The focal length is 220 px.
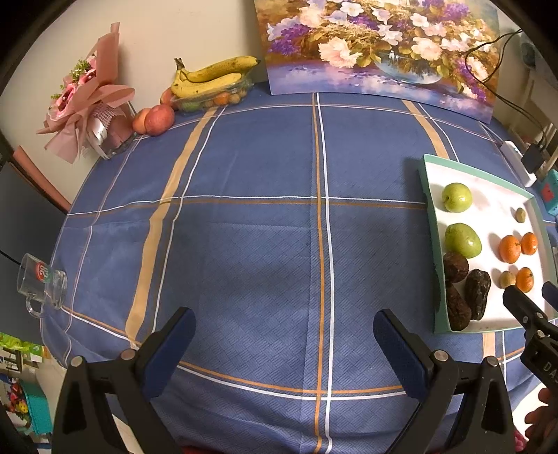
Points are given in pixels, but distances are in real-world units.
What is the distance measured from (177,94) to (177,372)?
1.692ft

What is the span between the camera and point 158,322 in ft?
0.681

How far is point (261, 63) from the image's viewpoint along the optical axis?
1.256 ft

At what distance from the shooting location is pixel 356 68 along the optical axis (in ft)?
0.996

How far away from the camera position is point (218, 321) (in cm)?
20.2

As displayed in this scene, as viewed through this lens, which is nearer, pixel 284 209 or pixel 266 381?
pixel 266 381

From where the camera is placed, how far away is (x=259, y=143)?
30.5 cm

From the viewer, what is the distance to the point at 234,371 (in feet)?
0.580

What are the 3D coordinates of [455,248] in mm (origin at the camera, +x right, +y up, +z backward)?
(183, -4, -172)

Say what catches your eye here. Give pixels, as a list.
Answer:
- pink bouquet (86, 97)
- glass mug (42, 284)

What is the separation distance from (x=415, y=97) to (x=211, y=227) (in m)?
0.493

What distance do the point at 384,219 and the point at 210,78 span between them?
45.4 centimetres

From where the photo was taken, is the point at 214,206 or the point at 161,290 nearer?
the point at 161,290

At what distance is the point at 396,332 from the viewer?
7.8cm

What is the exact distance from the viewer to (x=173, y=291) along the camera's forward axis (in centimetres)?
22.2

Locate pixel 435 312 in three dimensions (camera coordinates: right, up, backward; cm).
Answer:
(15.6, -6.8, -16.9)

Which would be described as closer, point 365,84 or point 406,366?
point 406,366

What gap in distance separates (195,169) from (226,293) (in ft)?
0.677
